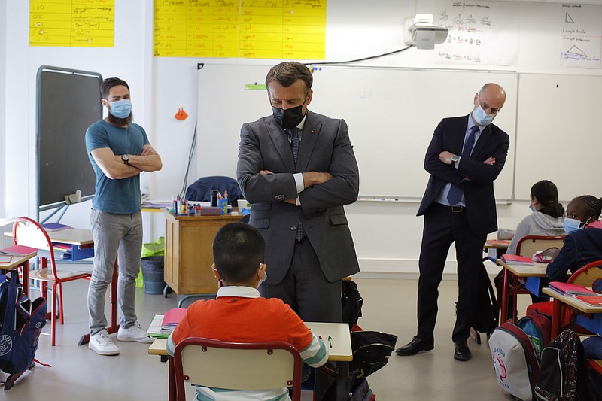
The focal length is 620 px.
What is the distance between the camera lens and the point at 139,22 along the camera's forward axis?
6383 mm

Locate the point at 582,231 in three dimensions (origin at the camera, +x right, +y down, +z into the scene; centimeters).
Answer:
(146, 16, 324)

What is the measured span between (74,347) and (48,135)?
5.62 feet

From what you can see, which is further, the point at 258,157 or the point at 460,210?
the point at 460,210

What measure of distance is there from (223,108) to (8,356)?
3.61 metres

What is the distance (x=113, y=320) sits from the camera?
4.35 metres

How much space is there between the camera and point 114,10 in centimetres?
634

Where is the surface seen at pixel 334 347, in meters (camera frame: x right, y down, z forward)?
(0.11, 0.50, 2.11)

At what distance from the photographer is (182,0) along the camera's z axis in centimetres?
637

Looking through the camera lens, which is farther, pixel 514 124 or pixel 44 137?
pixel 514 124

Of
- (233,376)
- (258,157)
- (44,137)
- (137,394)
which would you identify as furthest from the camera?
(44,137)

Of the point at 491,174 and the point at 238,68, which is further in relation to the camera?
the point at 238,68

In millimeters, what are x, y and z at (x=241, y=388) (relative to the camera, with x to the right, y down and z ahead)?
(-179, 564, 1871)

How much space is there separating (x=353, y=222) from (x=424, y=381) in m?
3.04

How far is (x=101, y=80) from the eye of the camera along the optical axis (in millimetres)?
5828

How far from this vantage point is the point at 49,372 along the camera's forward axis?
12.1 ft

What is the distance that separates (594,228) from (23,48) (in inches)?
219

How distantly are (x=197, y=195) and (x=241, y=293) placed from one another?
403 centimetres

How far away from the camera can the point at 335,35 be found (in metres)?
6.42

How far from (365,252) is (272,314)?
15.9ft

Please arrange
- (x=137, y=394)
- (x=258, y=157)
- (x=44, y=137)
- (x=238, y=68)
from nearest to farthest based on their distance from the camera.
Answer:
(x=258, y=157) < (x=137, y=394) < (x=44, y=137) < (x=238, y=68)

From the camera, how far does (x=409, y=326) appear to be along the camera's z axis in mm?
4836

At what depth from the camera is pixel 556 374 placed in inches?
113
